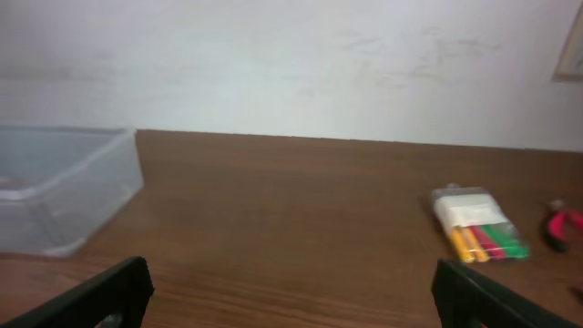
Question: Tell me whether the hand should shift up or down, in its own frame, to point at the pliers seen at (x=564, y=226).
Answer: Down.

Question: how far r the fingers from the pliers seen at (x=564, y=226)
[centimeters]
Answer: About 43.6 centimeters.

